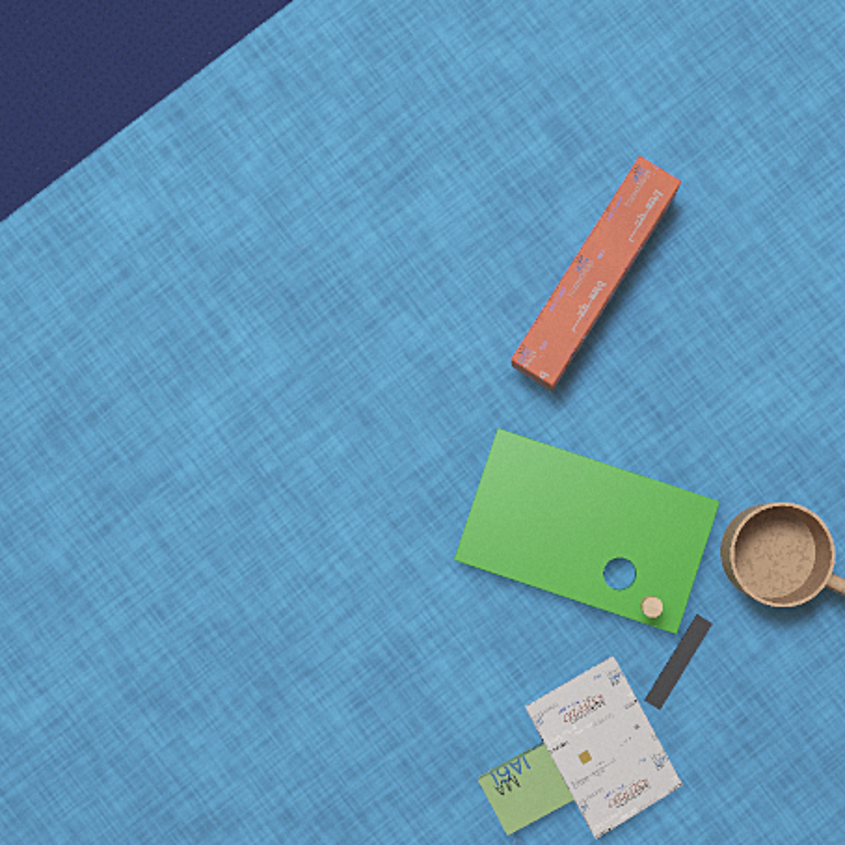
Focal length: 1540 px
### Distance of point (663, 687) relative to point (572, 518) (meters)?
about 0.14m

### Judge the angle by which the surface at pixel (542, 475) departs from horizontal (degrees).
about 0 degrees

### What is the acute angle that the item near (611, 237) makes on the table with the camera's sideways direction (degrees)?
about 58 degrees

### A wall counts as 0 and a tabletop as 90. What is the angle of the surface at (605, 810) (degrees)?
about 74 degrees

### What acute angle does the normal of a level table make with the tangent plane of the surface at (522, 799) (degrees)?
about 90 degrees

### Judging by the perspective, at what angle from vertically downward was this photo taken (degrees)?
about 5 degrees

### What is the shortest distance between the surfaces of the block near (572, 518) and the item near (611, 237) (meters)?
about 0.04m

